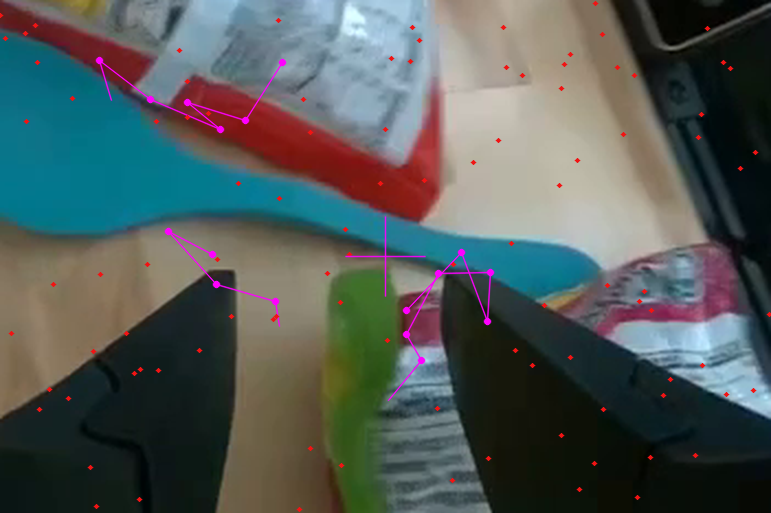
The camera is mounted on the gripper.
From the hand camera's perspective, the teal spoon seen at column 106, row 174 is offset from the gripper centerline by 0.4 inches up.
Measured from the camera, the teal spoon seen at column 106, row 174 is 5.5 inches away.
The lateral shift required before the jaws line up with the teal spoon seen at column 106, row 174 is 1.8 inches to the left.
